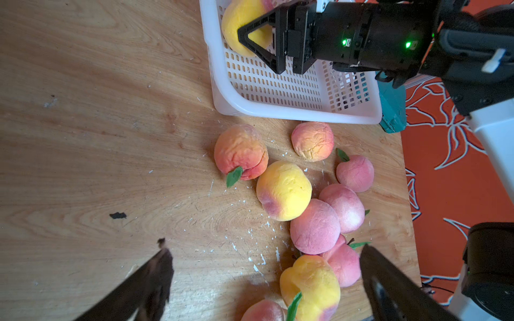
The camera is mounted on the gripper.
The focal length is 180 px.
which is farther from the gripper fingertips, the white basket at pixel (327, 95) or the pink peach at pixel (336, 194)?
The white basket
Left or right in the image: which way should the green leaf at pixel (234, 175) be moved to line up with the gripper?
Right
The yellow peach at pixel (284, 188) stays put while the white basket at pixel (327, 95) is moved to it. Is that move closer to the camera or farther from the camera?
Closer
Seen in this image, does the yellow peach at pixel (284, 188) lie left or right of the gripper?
Right
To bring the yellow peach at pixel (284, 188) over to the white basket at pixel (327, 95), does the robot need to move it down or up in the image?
Up
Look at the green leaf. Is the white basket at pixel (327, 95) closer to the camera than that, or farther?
Farther
